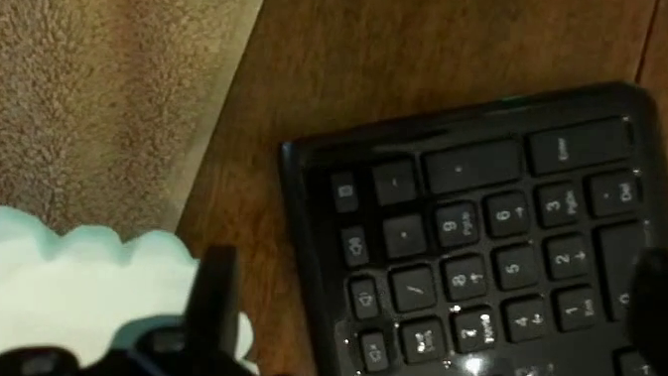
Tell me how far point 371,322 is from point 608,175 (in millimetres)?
99

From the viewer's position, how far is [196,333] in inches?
4.65

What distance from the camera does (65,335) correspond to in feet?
0.684

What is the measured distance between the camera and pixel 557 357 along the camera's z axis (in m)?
0.265

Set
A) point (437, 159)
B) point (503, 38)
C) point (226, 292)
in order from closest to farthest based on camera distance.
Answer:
point (226, 292) → point (437, 159) → point (503, 38)

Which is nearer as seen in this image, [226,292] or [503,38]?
[226,292]

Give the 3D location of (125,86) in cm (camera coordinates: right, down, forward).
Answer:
(-7.6, -3.7, 26.3)

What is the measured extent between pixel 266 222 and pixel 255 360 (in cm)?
5.3

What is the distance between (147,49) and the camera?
0.262 m

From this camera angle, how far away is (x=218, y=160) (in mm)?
272

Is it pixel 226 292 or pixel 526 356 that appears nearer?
pixel 226 292

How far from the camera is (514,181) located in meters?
0.261

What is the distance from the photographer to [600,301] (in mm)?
267

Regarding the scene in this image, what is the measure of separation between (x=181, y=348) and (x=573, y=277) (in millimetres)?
185

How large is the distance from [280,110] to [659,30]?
0.474ft

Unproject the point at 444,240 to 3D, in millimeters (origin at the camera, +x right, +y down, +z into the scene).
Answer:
(38, 18, 255)

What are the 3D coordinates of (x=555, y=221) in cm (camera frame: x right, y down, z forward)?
(7.7, 1.2, 26.1)

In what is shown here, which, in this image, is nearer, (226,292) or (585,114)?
(226,292)

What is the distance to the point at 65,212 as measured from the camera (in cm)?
26.3

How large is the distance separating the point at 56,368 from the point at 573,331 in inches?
8.11

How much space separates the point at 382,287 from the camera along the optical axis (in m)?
0.256

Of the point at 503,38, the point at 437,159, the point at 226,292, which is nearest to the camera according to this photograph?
the point at 226,292

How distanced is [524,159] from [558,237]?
3.0 centimetres
